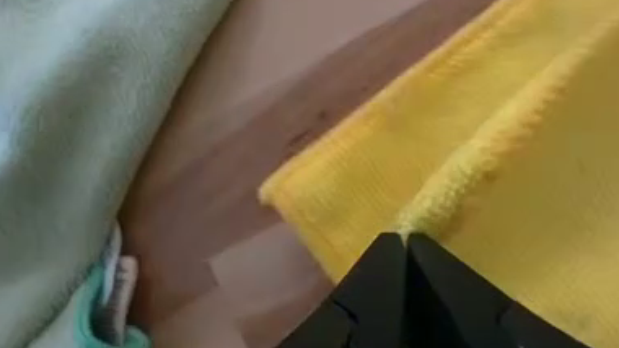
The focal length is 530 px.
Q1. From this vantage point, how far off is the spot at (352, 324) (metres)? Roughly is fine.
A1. Roughly 0.07 m.

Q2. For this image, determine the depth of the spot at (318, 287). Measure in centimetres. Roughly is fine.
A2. Roughly 18 cm.

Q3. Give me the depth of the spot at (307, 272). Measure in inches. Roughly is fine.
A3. Roughly 7 in.

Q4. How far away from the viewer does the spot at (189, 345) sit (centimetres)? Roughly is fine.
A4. Roughly 19 cm.

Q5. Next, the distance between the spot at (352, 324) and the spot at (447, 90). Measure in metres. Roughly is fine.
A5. Roughly 0.11 m.

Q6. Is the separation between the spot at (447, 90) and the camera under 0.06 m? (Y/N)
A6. N.

